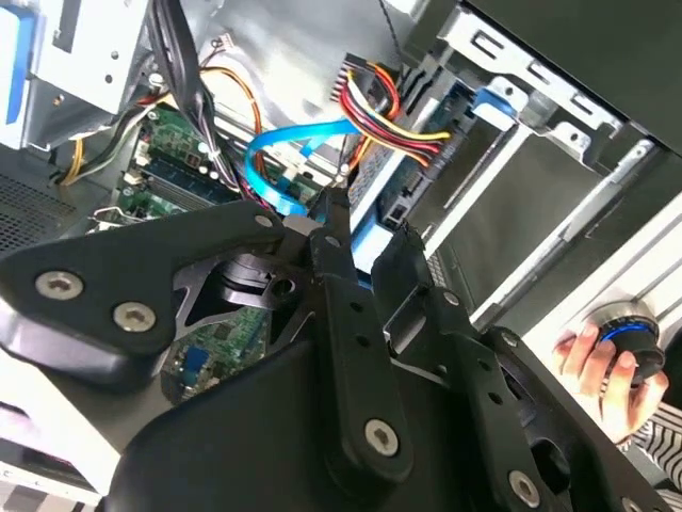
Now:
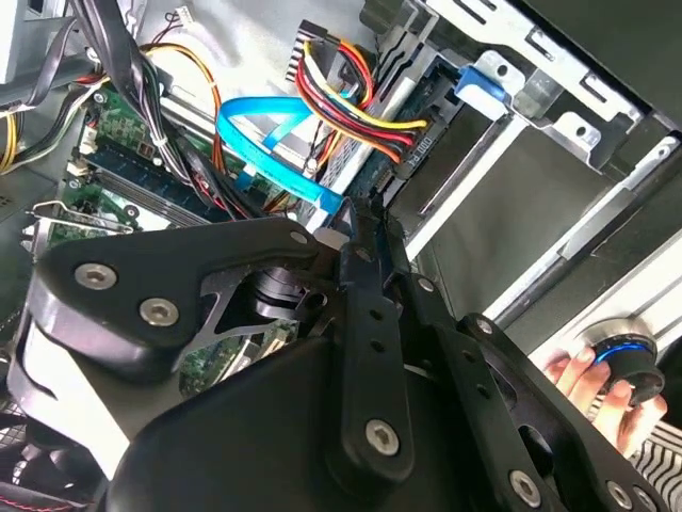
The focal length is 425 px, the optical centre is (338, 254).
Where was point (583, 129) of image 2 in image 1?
[576, 135]
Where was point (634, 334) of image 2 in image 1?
[637, 316]
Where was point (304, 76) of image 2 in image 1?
[347, 97]
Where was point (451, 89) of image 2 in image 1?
[468, 106]
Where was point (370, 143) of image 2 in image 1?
[403, 151]
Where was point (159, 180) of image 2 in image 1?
[204, 186]
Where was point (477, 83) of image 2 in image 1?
[489, 102]
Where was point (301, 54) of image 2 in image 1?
[344, 80]
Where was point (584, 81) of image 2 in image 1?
[574, 99]
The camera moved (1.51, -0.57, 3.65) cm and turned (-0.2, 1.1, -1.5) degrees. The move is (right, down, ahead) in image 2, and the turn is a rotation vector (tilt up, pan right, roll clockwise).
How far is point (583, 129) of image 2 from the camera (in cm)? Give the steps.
Match in image 1: (576, 135)
Lens distortion: small
With the camera's turn undone = (576, 135) rotated by (0.2, -1.1, 1.5) degrees = (569, 141)
Disparity in x = 569 - 583 = -14 px
Pixels from centre = 569 - 338 = 231 px
Depth = (focal length · move right - pixels from centre · move ahead) / disparity = (425 · 1.51 - 231 · 3.65) / (-14) = (641.75 - 843.15) / (-14) = -201.4 / (-14) = 14.4 cm
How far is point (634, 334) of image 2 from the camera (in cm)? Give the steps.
Match in image 1: (637, 316)
Lens distortion: small
With the camera's turn undone = (637, 316) rotated by (0.2, -1.1, 1.5) degrees = (623, 321)
Disparity in y = 321 - 334 = -13 px
Pixels from centre = 321 - 254 = 67 px
Depth = (focal length · move down - pixels from centre · move ahead) / disparity = (425 · (-0.57) - 67 · 3.65) / (-13) = (-242.25 - 244.55) / (-13) = -486.8 / (-13) = 37.4 cm
